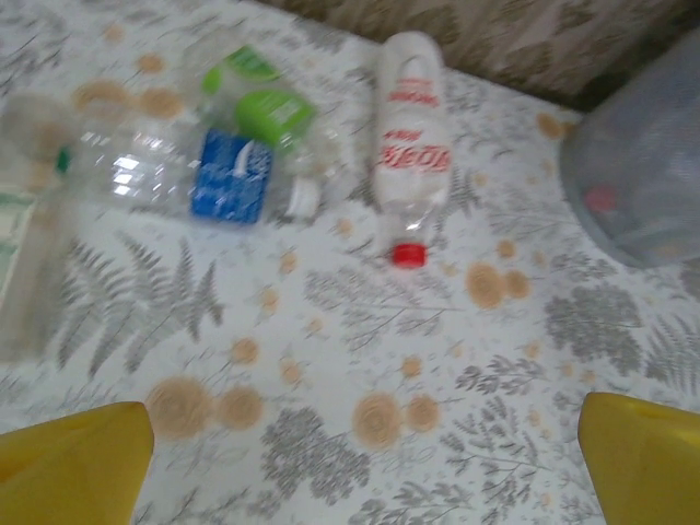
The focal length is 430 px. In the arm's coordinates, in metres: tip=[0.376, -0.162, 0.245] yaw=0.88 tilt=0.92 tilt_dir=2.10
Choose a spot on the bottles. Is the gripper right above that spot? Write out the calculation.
Bottles: at (232, 175)
Where the gripper would land: (222, 434)
Error right in the picture: about -0.019 m (as if seen from straight overhead; perspective puts the point's pixel right of the landing spot)
Error up in the picture: about 0.158 m
Picture right, in the arm's axes = (cos(yaw), sin(yaw)) = (cos(0.88), sin(0.88)) = (0.637, 0.771)
Picture up, in the arm's axes = (-sin(yaw), cos(yaw)) = (-0.771, 0.637)
Move = error right * picture right + error up * picture up = -0.019 * (0.637, 0.771) + 0.158 * (-0.771, 0.637) = (-0.134, 0.086) m
Target = tip + move = (0.376, -0.162) + (-0.134, 0.086) = (0.242, -0.076) m
Distance to move = sqrt((-0.134)^2 + 0.086^2) = 0.159 m
Lined up (within 0.02 m)? 0.159 >= 0.02, so no
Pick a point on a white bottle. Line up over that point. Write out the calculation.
White bottle: at (412, 147)
Where the gripper would land: (222, 434)
Error right in the picture: about 0.133 m
Error up in the picture: about 0.239 m
Picture right, in the arm's axes = (cos(yaw), sin(yaw)) = (cos(0.88), sin(0.88)) = (0.637, 0.771)
Picture up, in the arm's axes = (-sin(yaw), cos(yaw)) = (-0.771, 0.637)
Move = error right * picture right + error up * picture up = 0.133 * (0.637, 0.771) + 0.239 * (-0.771, 0.637) = (-0.100, 0.255) m
Target = tip + move = (0.376, -0.162) + (-0.100, 0.255) = (0.276, 0.093) m
Distance to move = sqrt((-0.100)^2 + 0.255^2) = 0.274 m
Lined up before moving (within 0.02 m)? 0.274 >= 0.02, so no
